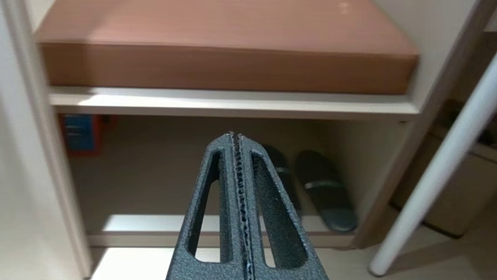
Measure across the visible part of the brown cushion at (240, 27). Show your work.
Physical size ≈ 67.7 cm
Endpoints: (42, 23), (401, 32)
Size in the image = √((401 - 42)² + (32 - 23)²) = 359 px
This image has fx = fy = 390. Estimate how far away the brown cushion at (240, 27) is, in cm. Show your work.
Depth = focal length × physical size / size in the image = 390 × 67.7 / 359 = 73.5 cm
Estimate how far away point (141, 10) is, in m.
0.750
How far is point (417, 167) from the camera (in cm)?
92.8
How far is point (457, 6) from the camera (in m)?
0.607
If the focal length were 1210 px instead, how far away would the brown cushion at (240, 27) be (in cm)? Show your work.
Depth = focal length × physical size / size in the image = 1210 × 67.7 / 359 = 228.2 cm
